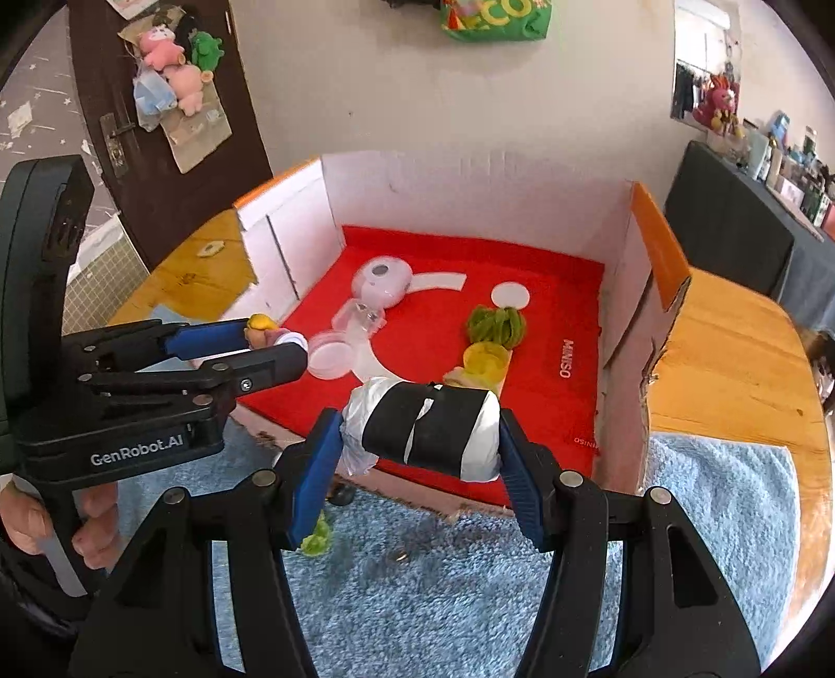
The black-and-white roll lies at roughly 10.5 cm from the camera.
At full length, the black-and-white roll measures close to 5.4 cm.
